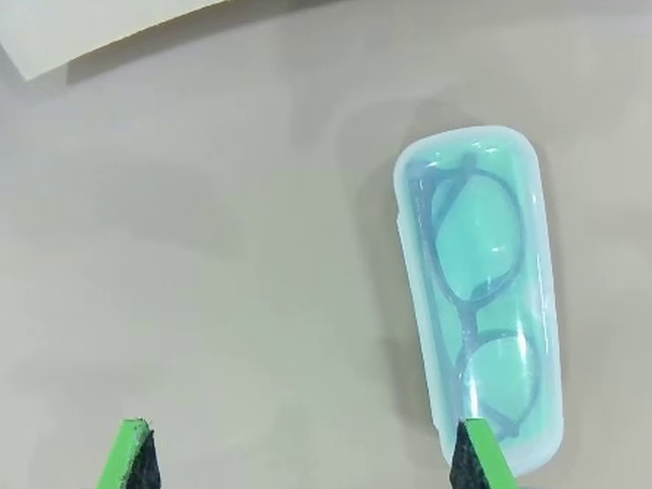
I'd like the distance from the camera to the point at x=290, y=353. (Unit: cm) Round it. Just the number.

26

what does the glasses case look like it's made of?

It looks like plastic, with a translucent lid.

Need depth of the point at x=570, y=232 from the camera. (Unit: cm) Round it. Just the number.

23

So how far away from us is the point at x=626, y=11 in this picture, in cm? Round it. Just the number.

21

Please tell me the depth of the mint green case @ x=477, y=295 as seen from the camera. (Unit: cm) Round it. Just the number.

22

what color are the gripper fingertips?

They're bright green and black.

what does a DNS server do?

It translates domain names into IP addresses.

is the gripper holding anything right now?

Nothing held, jaws are open

